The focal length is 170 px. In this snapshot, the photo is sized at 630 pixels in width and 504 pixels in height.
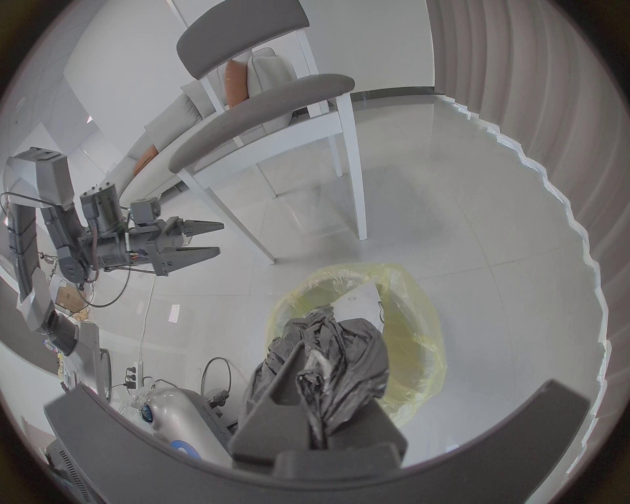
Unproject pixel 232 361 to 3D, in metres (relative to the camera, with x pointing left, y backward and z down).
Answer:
(0.249, -0.438, 0.332)

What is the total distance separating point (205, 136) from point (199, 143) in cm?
1.5

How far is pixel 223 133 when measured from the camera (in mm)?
210

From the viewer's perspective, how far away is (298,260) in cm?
54.6

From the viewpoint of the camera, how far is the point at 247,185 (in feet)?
2.930

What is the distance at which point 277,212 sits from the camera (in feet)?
2.280

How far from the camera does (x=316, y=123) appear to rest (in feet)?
0.759

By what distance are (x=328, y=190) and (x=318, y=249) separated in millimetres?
269

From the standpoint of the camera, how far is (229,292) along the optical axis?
568mm

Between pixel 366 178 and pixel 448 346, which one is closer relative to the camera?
pixel 448 346

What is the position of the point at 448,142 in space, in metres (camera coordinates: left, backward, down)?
(-0.653, -0.599, -0.536)

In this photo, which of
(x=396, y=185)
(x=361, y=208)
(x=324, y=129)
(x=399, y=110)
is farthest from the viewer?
(x=399, y=110)

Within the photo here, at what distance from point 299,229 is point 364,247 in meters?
0.240

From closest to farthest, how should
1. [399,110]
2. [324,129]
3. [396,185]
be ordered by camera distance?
[324,129], [396,185], [399,110]

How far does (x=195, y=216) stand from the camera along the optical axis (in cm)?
90.8

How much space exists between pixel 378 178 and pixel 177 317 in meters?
1.010

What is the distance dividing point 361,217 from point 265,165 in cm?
78.2

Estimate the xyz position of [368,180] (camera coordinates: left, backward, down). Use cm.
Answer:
(-21.3, -62.3, -28.4)

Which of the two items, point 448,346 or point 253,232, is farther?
point 253,232

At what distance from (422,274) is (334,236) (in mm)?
283

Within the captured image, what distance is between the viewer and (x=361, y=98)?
3.773 feet

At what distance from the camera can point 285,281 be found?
52.2 cm
